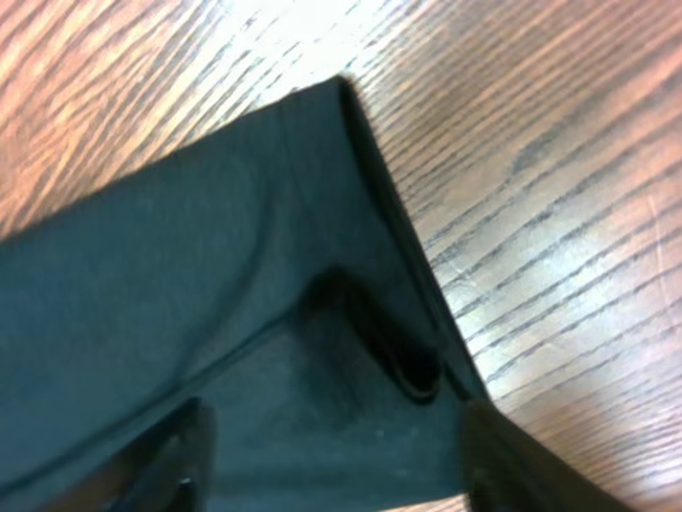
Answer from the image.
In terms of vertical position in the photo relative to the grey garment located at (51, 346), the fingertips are further down.
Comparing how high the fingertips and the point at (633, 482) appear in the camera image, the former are higher.
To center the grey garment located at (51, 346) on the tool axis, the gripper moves 4.8 in to the left and 1.8 in down.
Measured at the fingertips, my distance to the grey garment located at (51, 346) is 6.2 in.
